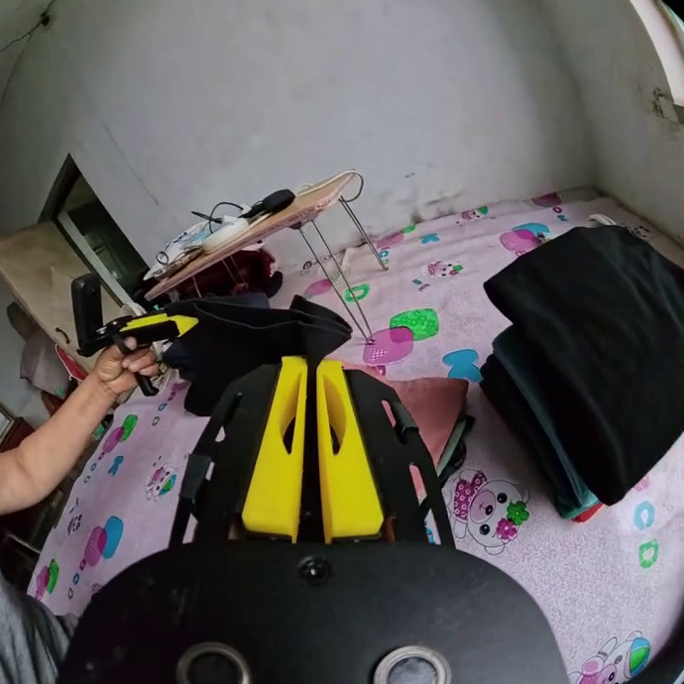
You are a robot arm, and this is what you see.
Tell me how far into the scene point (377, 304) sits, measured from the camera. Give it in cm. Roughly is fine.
99cm
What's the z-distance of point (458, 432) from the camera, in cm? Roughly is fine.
53cm
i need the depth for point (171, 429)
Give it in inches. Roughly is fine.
35in
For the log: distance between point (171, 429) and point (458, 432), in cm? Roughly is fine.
96cm
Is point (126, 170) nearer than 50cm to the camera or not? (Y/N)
N
